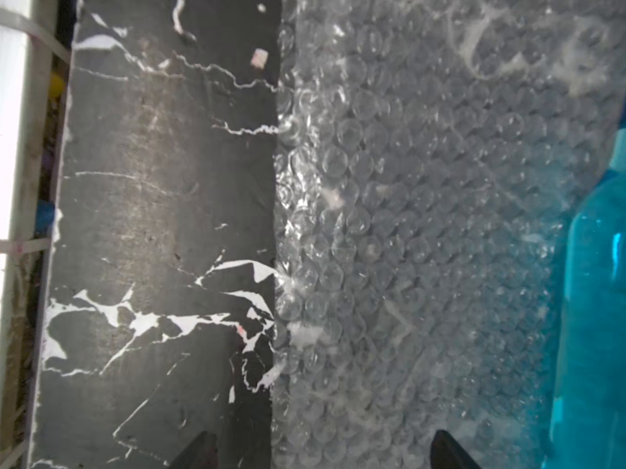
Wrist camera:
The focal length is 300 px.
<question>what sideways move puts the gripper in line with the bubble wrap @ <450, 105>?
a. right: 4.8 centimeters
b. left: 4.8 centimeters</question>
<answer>a</answer>
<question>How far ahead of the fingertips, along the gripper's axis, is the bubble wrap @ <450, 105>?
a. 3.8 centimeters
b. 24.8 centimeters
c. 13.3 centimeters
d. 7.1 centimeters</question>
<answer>d</answer>
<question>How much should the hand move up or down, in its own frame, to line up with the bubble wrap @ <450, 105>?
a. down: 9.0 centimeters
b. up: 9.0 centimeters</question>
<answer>b</answer>
